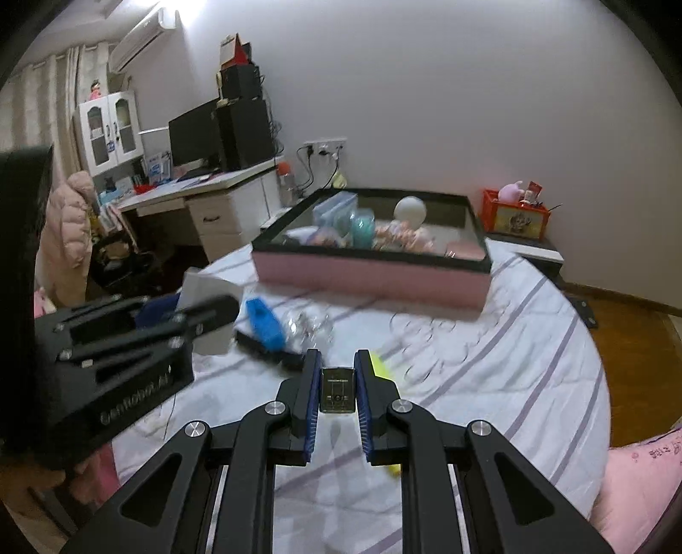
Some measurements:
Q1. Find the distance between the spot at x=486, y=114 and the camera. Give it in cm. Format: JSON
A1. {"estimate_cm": 88.8}

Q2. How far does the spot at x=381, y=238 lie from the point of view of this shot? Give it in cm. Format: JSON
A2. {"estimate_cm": 33.4}

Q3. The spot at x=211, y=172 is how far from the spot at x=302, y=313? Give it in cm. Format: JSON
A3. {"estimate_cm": 137.2}

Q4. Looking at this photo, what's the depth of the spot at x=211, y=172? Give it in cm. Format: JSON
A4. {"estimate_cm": 125.2}

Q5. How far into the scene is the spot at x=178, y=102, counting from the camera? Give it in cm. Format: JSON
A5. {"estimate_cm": 128.6}

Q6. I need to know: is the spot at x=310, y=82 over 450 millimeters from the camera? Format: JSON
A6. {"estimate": true}

